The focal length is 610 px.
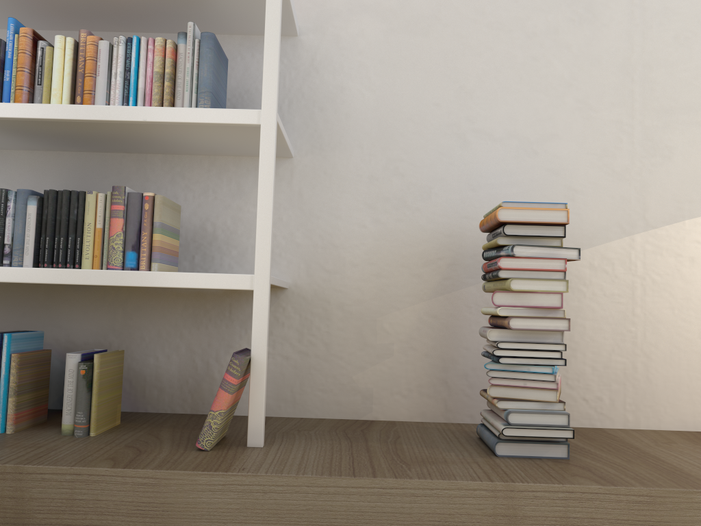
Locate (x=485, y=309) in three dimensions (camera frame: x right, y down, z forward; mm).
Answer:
(410, 141, 1852)

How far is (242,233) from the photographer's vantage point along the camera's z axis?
7.03 feet

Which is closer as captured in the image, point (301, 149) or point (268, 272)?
point (268, 272)

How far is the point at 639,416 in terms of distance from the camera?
2077 millimetres

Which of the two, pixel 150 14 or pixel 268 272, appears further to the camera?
pixel 150 14

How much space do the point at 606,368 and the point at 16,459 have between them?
180cm

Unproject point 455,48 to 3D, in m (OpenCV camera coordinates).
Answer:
(0.38, -0.77, 2.18)

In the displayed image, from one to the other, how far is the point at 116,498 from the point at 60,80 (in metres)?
1.19

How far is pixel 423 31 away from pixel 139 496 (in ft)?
5.73

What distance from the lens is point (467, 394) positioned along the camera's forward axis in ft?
6.86

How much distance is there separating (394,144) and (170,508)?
1372 mm

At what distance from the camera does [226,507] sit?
1381mm

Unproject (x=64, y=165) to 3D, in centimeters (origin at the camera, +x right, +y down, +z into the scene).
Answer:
(-102, -35, 217)

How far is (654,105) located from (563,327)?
3.37 ft

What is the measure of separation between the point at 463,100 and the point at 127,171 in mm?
1222

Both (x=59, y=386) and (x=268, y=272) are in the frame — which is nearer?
(x=268, y=272)

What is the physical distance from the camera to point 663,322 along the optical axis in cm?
210

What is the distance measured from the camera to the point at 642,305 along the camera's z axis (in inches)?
82.9

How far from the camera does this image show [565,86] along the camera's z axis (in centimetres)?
216

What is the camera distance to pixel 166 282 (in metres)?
1.67

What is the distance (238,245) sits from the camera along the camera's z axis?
214 cm
